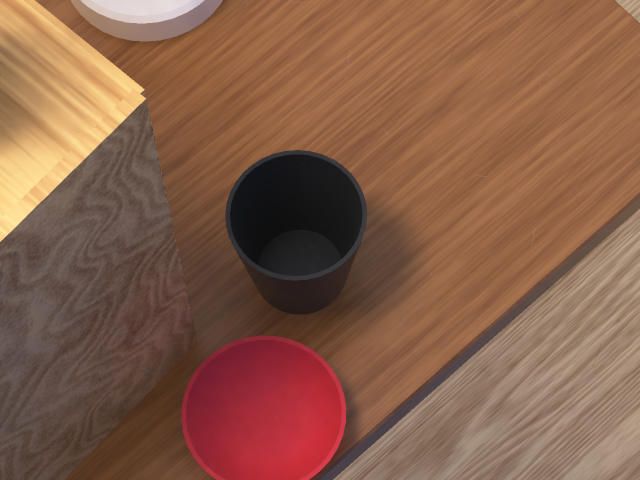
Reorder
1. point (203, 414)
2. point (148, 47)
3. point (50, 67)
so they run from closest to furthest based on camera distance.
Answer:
point (50, 67), point (203, 414), point (148, 47)

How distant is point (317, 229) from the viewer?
149.3 centimetres

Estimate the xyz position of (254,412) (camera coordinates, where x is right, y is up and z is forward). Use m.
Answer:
(-0.043, -0.114, 1.448)

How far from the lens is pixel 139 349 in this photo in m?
1.386

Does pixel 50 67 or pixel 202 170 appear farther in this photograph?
pixel 202 170

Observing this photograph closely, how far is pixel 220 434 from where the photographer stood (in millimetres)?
1441

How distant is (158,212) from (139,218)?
0.021 metres

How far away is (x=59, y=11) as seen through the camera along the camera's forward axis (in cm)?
157.2

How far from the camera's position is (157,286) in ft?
4.382

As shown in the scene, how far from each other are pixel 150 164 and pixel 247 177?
0.223m

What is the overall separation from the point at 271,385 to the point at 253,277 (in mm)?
78

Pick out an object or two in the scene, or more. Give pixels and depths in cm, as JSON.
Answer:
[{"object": "cup", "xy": [297, 228], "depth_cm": 149.6}]

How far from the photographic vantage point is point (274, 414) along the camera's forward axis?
1447mm

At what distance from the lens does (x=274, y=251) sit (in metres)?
1.492

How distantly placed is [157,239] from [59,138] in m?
0.170

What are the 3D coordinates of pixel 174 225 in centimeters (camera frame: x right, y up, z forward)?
(-10.0, 1.0, 150.5)

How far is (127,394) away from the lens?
1.426 m

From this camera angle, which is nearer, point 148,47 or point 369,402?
point 369,402
